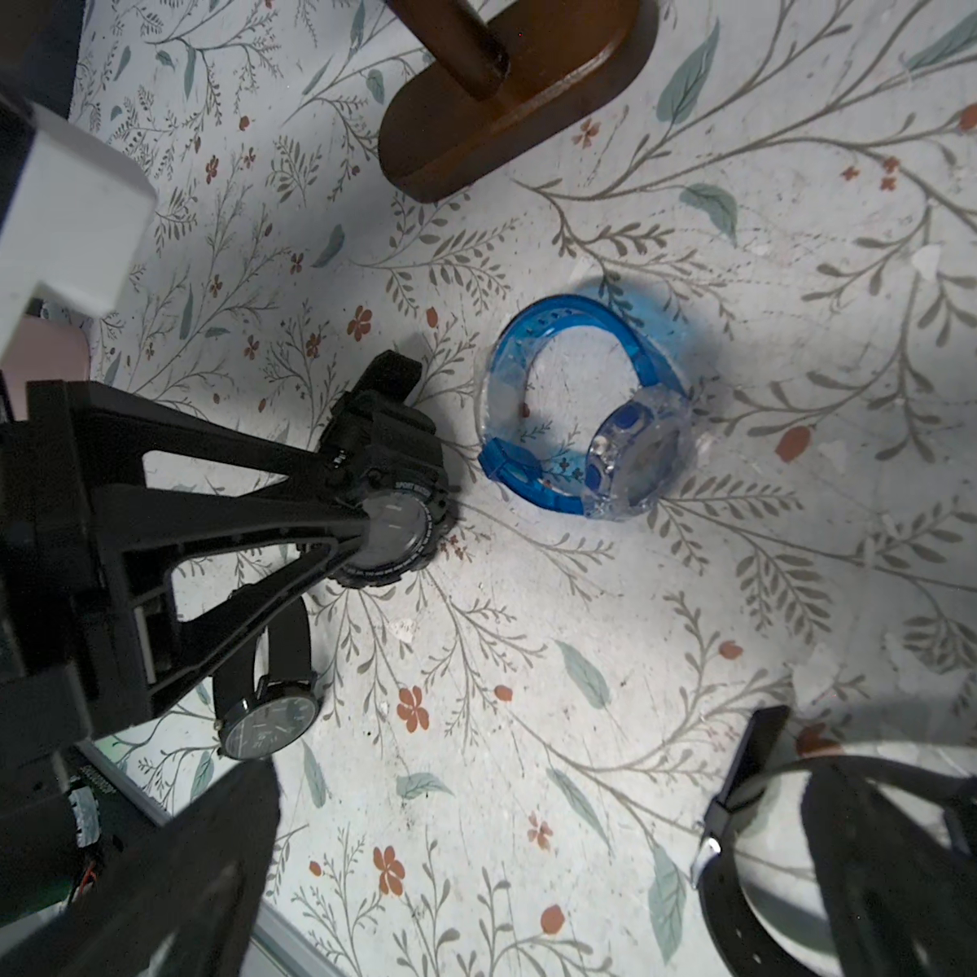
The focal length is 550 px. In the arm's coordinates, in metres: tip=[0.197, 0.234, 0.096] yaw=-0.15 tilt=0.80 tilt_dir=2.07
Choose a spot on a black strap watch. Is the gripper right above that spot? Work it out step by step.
Black strap watch: at (747, 847)
Going straight down, the gripper lands at: (701, 694)
Offset right in the image ≈ 0.012 m
Offset up in the image ≈ -0.039 m
Image right, in the arm's axes = (cos(yaw), sin(yaw)) = (cos(-0.15), sin(-0.15)) = (0.989, -0.149)
Image up, in the arm's axes = (-sin(yaw), cos(yaw)) = (0.149, 0.989)
Move = offset right × image right + offset up × image up = 0.012 × (0.989, -0.149) + (-0.039) × (0.149, 0.989) = (0.006, -0.040) m
Target = tip + move = (0.197, 0.234) + (0.006, -0.040) = (0.203, 0.194) m
Distance to move = √(0.006² + (-0.040)²) = 0.040 m
Lined up (within 0.02 m)? 0.040 ≥ 0.02, so no
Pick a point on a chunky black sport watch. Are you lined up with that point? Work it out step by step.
Chunky black sport watch: at (391, 506)
Going straight down, the gripper lands at: (701, 694)
Offset right in the image ≈ -0.101 m
Offset up in the image ≈ 0.055 m
Image right, in the arm's axes = (cos(yaw), sin(yaw)) = (cos(-0.15), sin(-0.15)) = (0.989, -0.149)
Image up, in the arm's axes = (-sin(yaw), cos(yaw)) = (0.149, 0.989)
Move = offset right × image right + offset up × image up = -0.101 × (0.989, -0.149) + 0.055 × (0.149, 0.989) = (-0.092, 0.069) m
Target = tip + move = (0.197, 0.234) + (-0.092, 0.069) = (0.105, 0.303) m
Distance to move = √((-0.092)² + 0.069²) = 0.115 m
Lined up (within 0.02 m)? 0.115 ≥ 0.02, so no
